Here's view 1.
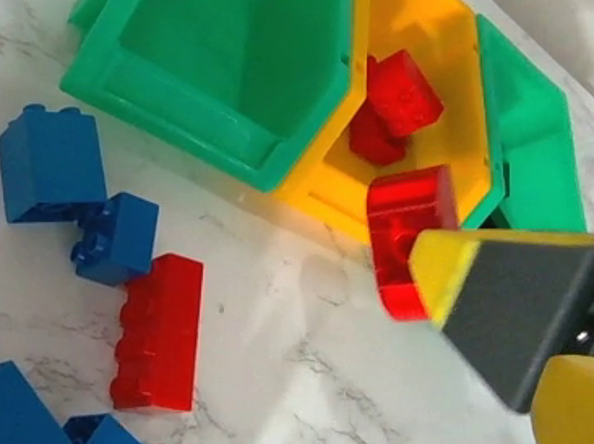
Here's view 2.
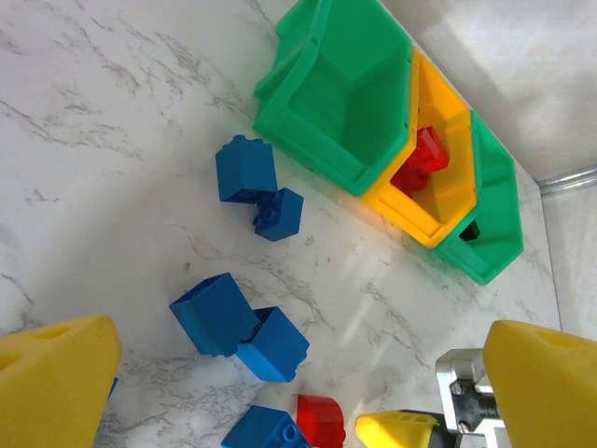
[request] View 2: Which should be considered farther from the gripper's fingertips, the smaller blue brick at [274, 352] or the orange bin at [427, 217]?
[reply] orange bin
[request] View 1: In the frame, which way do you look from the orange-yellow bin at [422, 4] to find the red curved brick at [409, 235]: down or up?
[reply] down
